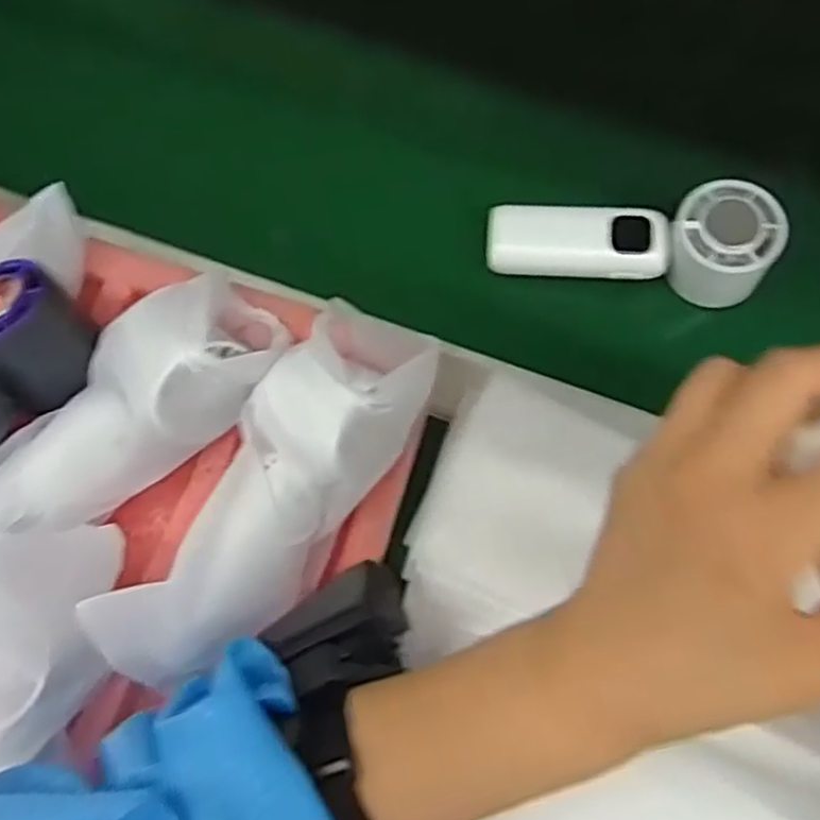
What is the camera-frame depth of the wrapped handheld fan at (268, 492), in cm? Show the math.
Edges: (414, 334), (131, 681)
Actual size across the view ≈ 20.4 cm
Apparent size = √((414 − 131)² + (681 − 334)²) = 448 px
Focal length ≈ 780 px
Depth = focal length × actual size ÷ apparent size = 780 × 20.4 ÷ 448 = 35.5 cm
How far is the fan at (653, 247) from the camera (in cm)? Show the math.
Edges: (486, 245), (787, 245)
Actual size across the view ≈ 17.0 cm
Apparent size = 787 − 486 = 301 px
Depth = focal length × actual size ÷ apparent size = 780 × 17.0 ÷ 301 = 44.1 cm
